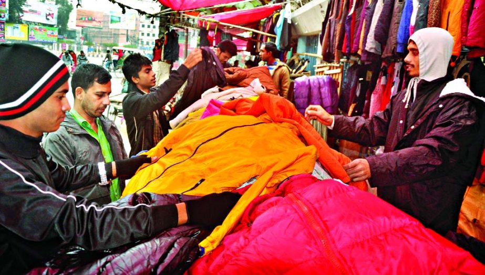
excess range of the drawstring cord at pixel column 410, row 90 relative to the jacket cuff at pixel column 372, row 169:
0.9 feet.
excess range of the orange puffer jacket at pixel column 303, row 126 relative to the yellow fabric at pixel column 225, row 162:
0.7 feet.
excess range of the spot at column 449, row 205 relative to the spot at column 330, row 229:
2.6 feet.
